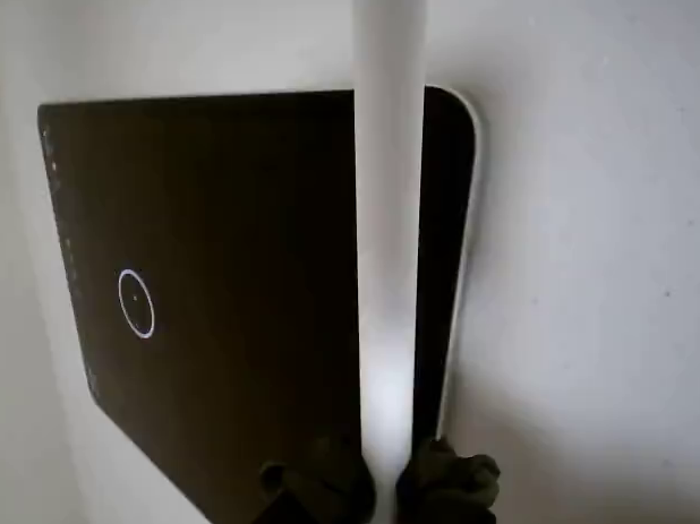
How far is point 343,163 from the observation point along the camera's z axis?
102 mm

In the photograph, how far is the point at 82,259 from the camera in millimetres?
255

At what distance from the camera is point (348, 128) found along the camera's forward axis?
0.099 meters

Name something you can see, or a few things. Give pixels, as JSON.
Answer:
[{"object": "white stylus", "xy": [390, 272]}]

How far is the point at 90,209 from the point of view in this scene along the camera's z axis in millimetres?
224

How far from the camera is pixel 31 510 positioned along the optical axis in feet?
1.478

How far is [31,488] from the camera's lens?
0.445m

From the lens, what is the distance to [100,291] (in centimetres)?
24.6

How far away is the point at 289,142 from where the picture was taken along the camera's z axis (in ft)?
0.368
